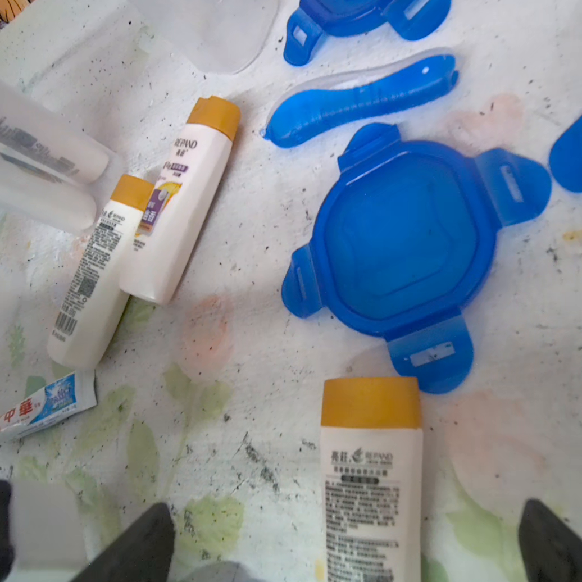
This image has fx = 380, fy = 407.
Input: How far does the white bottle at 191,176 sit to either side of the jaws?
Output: Relative to the jaws, the side-to-side position of the white bottle at 191,176 is 4 inches left.
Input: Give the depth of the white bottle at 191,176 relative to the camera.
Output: The camera is separated from the white bottle at 191,176 by 9 inches.
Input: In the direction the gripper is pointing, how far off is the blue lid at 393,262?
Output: The approach-axis offset between the TCP and the blue lid at 393,262 is 4 inches.
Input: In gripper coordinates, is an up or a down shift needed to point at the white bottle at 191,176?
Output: In the end effector's frame, the vertical direction toward the white bottle at 191,176 is up.
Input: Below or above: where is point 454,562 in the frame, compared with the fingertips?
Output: Point 454,562 appears below the fingertips in the frame.
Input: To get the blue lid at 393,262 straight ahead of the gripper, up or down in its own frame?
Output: In the end effector's frame, pointing straight at the blue lid at 393,262 requires the gripper to move up.
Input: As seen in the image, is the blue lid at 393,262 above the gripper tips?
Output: Yes.
